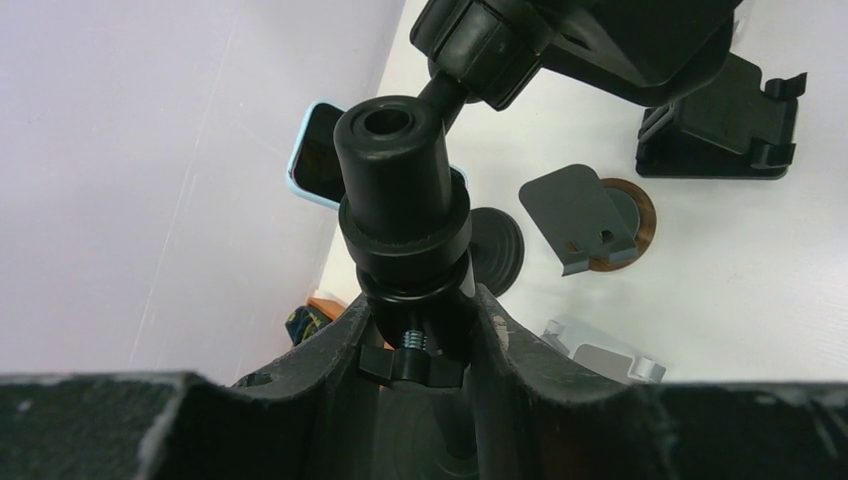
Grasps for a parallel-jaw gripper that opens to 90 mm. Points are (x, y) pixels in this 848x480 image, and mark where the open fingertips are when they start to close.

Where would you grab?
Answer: [[523, 214], [615, 180]]

